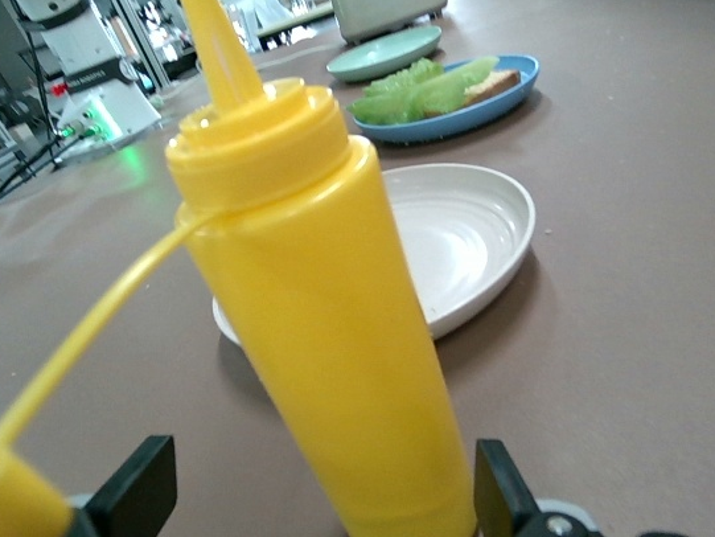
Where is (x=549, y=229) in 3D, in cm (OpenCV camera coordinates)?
(11.5, -2.3, 30.4)

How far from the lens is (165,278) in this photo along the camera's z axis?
16.51 inches

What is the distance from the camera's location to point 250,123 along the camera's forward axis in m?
0.09

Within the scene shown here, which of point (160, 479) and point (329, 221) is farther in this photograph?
point (160, 479)

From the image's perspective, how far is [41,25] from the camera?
95.9 cm

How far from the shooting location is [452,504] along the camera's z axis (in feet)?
0.50

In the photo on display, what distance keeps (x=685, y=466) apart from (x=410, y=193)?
9.69 inches

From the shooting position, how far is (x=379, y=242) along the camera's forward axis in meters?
0.11

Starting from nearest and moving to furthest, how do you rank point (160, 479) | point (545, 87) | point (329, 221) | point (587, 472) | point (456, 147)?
point (329, 221) < point (160, 479) < point (587, 472) < point (456, 147) < point (545, 87)

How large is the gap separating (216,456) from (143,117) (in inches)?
39.78

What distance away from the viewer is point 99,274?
0.47 metres

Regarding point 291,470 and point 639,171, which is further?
point 639,171

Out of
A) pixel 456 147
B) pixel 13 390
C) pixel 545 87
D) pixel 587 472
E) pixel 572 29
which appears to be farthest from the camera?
pixel 572 29

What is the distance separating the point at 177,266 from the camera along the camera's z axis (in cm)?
43.2

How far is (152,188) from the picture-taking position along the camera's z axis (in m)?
0.67

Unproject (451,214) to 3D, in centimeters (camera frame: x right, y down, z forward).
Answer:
(6.2, -3.5, 33.6)

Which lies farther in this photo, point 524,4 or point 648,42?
point 524,4

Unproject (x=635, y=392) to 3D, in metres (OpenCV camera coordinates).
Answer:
(0.107, 0.048, 0.195)

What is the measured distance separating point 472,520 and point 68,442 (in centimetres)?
22.9

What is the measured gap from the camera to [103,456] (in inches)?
10.32

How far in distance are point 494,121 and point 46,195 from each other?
735mm

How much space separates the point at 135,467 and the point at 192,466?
0.12 meters

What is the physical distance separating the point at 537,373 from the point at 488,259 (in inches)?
3.17
